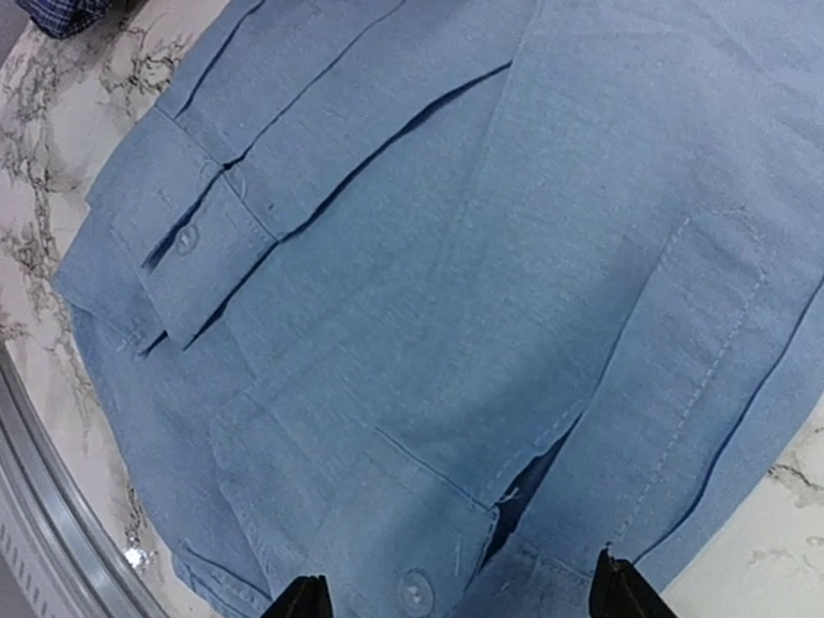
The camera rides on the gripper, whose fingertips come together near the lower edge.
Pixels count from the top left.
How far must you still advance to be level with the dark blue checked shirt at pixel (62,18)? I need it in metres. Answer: 0.204
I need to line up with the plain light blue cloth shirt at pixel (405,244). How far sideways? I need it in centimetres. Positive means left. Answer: 1.3
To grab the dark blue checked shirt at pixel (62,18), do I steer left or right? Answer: left
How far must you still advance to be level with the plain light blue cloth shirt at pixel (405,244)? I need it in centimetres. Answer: 9.1
